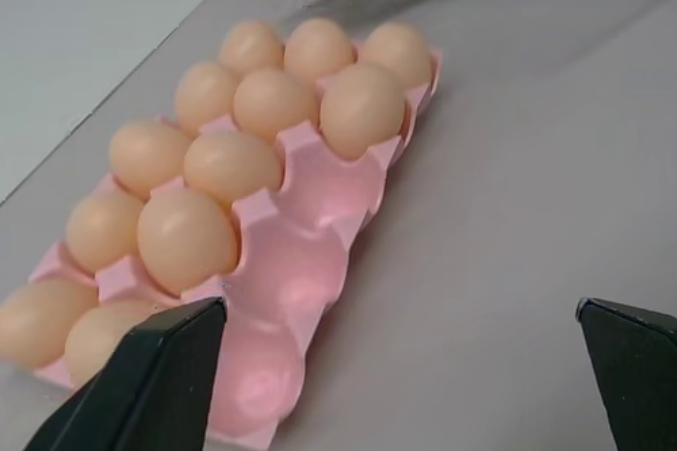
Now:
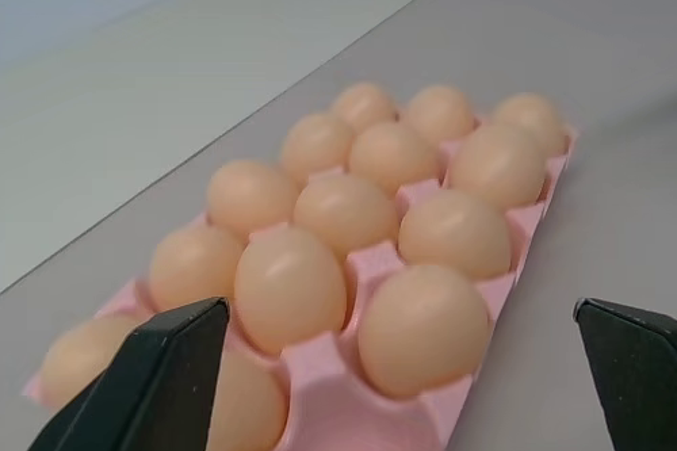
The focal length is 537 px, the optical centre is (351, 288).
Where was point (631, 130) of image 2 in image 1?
[504, 41]
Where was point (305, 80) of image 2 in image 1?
[204, 1]
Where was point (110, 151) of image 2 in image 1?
[20, 99]
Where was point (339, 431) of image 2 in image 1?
[235, 351]
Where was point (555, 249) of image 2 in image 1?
[423, 171]
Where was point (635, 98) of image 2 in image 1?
[513, 2]
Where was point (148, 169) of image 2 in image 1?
[60, 118]
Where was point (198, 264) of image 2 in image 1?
[107, 227]
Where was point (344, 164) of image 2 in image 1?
[230, 112]
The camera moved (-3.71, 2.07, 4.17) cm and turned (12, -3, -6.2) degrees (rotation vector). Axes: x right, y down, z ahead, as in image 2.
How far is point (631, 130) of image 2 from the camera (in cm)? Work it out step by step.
Match in image 1: (504, 41)
Lens distortion: small
With the camera's turn undone = (504, 41) rotated by (-12, 3, 6.2) degrees = (542, 182)
Parallax in x = 542 - 631 = -89 px
Pixels from centre = 542 - 351 = 191 px
Depth = (focal length · move right - pixels from centre · move ahead) / parallax = (537 · (-3.71) - 191 · 4.17) / (-89) = (-1992.27 - 796.47) / (-89) = -2788.74 / (-89) = 31.3 cm
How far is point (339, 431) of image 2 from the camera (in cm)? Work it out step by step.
Match in image 1: (235, 351)
Lens distortion: small
With the camera's turn undone = (235, 351) rotated by (-12, 3, 6.2) degrees = (247, 456)
Parallax in x = 247 - 339 = -92 px
Pixels from centre = 247 - 351 = -104 px
Depth = (focal length · move right - pixels from centre · move ahead) / parallax = (537 · (-3.71) - (-104) · 4.17) / (-92) = (-1992.27 - (-433.68)) / (-92) = -1558.59 / (-92) = 16.9 cm
